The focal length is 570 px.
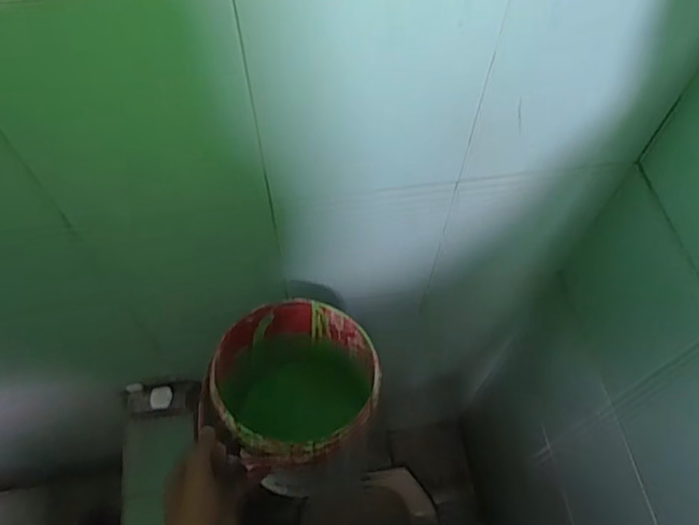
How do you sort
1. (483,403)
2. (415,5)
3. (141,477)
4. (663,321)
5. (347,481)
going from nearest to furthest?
(415,5), (663,321), (141,477), (483,403), (347,481)

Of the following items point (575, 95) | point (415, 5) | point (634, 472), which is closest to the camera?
point (415, 5)

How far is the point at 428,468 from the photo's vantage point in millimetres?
1599

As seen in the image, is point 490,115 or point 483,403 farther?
point 483,403

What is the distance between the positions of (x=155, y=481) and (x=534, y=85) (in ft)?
2.940

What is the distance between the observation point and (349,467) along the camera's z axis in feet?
5.164

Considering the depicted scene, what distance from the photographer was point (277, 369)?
32.21 inches

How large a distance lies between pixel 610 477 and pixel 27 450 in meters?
1.463

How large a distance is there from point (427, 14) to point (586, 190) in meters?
0.350

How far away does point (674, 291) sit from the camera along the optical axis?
0.613 m

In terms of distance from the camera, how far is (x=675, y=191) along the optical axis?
1.893ft

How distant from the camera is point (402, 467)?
1597 millimetres

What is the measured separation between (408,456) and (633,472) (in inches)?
36.47

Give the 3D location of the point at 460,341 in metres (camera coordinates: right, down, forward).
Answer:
(0.213, 0.152, 1.095)

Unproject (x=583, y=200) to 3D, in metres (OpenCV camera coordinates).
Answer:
(0.288, -0.076, 0.701)

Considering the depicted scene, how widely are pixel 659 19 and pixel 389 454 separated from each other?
136.2cm

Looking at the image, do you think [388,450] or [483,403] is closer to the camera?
[483,403]

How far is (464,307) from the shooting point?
945 millimetres

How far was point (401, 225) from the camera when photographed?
699 millimetres

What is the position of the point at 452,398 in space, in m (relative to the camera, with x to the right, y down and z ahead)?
(0.290, 0.382, 1.604)

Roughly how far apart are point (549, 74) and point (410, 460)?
131.9 cm

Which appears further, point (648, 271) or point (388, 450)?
point (388, 450)

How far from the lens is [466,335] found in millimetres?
1060
